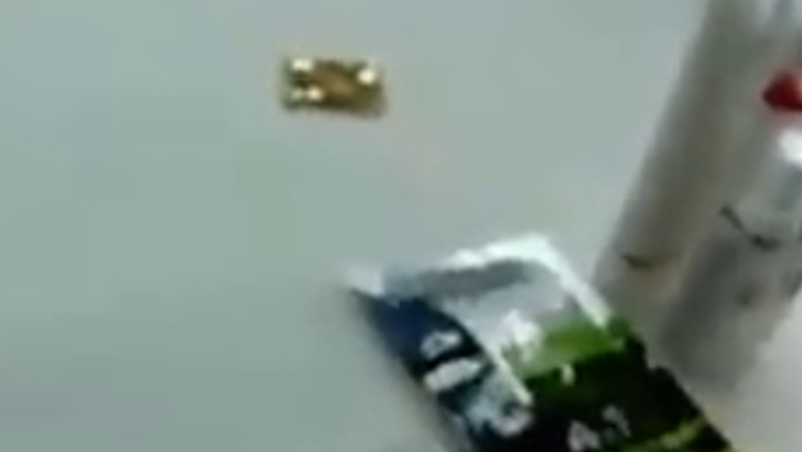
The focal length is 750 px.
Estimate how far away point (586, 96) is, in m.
0.558
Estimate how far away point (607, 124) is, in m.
0.529
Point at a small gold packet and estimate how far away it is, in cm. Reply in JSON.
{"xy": [313, 82], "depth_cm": 47.9}
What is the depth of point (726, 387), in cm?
34.0
